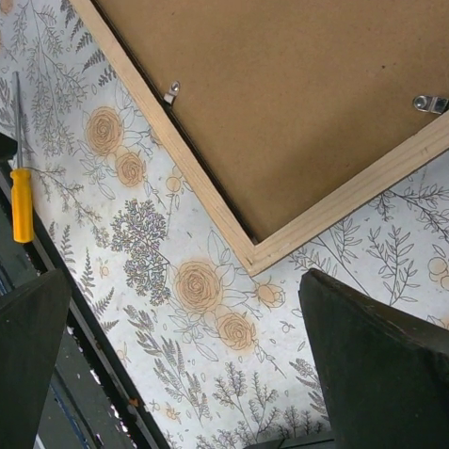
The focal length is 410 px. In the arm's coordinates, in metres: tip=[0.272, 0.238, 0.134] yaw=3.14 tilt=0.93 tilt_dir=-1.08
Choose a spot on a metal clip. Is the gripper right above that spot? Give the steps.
Metal clip: at (432, 104)
Where the gripper would land: (284, 243)
Offset right in the image ≈ 0.073 m
Offset up in the image ≈ 0.073 m
Image right, in the arm's axes = (cos(yaw), sin(yaw)) = (cos(3.14), sin(3.14)) = (-1.000, 0.002)
Image up, in the arm's axes = (-sin(yaw), cos(yaw)) = (-0.002, -1.000)
Move = offset right × image right + offset up × image up = 0.073 × (-1.000, 0.002) + 0.073 × (-0.002, -1.000) = (-0.073, -0.073) m
Target = tip + move = (0.272, 0.238) + (-0.073, -0.073) = (0.199, 0.165) m
Length of the move = √((-0.073)² + (-0.073)²) = 0.103 m
Lined up (within 0.02 m)? 0.103 ≥ 0.02, so no
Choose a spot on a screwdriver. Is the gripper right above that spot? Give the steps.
Screwdriver: at (22, 189)
Where the gripper would land: (284, 243)
Offset right in the image ≈ -0.252 m
Offset up in the image ≈ 0.033 m
Image right, in the arm's axes = (cos(yaw), sin(yaw)) = (cos(3.14), sin(3.14)) = (-1.000, 0.002)
Image up, in the arm's axes = (-sin(yaw), cos(yaw)) = (-0.002, -1.000)
Move = offset right × image right + offset up × image up = -0.252 × (-1.000, 0.002) + 0.033 × (-0.002, -1.000) = (0.252, -0.034) m
Target = tip + move = (0.272, 0.238) + (0.252, -0.034) = (0.524, 0.204) m
Length of the move = √(0.252² + (-0.034)²) = 0.254 m
Lined up (within 0.02 m)? 0.254 ≥ 0.02, so no
